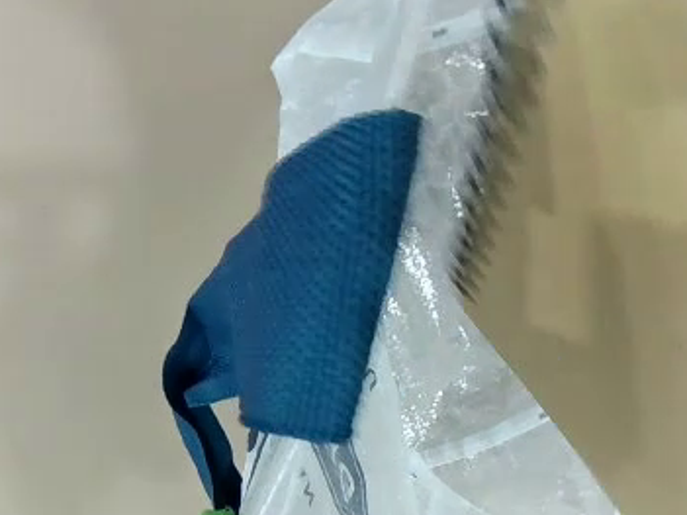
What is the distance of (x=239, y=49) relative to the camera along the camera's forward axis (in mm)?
354

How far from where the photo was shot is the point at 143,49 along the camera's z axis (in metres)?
0.34

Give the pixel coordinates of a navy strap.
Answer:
[304, 300]

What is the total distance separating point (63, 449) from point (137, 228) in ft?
0.41

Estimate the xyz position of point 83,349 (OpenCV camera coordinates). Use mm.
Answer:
(-133, 46, 345)

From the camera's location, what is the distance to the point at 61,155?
0.34 m

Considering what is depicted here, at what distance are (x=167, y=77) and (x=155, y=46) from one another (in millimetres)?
18

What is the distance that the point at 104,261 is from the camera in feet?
1.13

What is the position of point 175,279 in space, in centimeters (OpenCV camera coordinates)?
(-8.5, 1.0, 35.4)

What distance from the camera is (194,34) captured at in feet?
1.14

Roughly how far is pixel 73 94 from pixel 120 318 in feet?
0.39

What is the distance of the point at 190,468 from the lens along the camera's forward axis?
361 mm

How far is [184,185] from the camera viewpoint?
0.35 m

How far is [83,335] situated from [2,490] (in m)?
0.10

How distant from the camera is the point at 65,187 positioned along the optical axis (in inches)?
13.34
